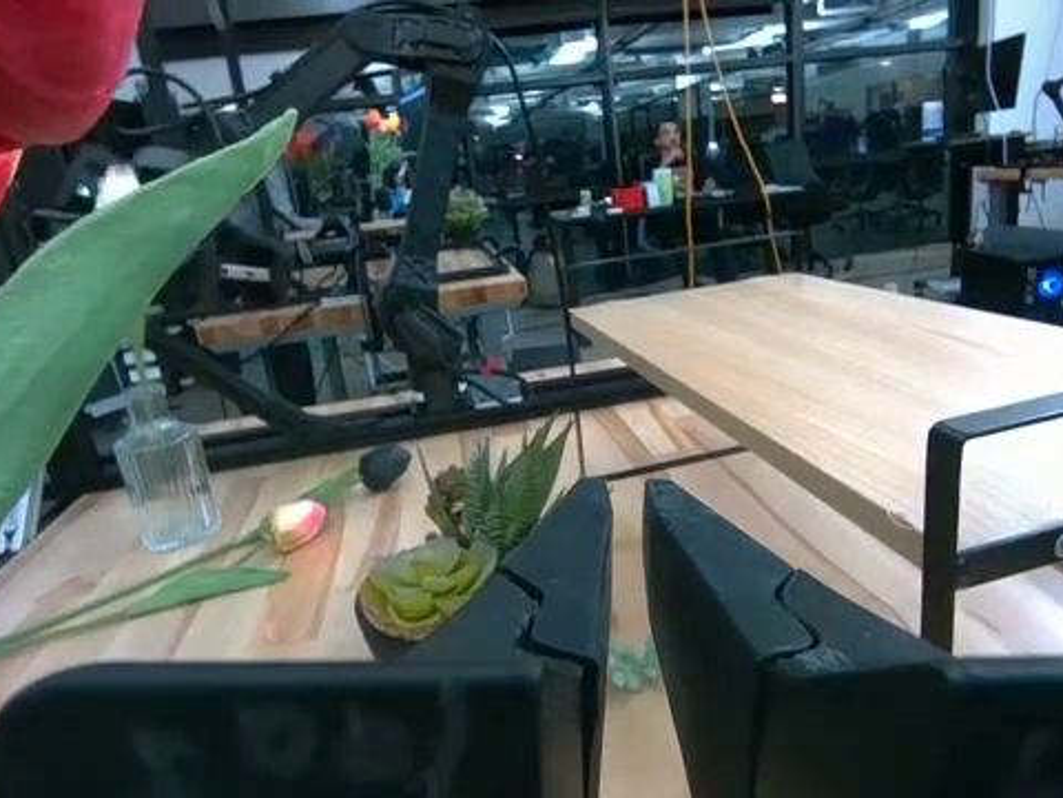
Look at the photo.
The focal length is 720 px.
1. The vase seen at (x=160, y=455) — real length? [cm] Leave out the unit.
13.2
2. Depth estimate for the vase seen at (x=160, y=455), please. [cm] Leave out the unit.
55.9
